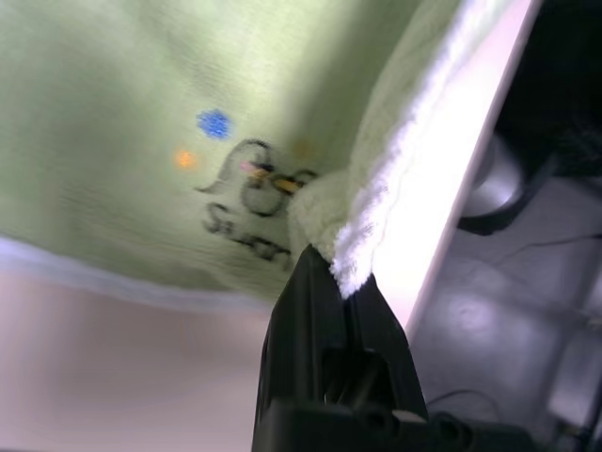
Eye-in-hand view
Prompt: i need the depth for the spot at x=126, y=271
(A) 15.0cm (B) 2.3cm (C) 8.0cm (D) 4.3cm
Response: (A) 15.0cm

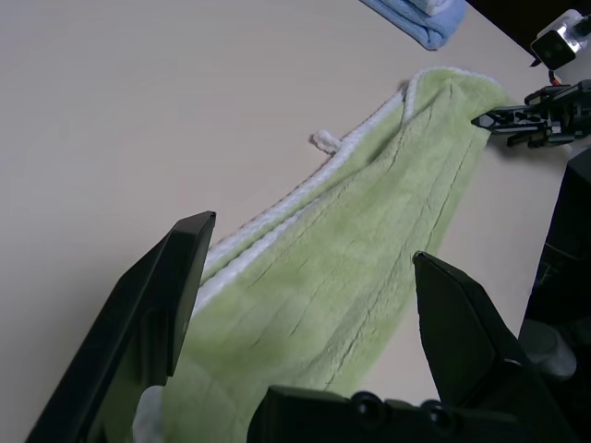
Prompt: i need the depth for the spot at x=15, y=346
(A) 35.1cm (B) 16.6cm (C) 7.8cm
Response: (B) 16.6cm

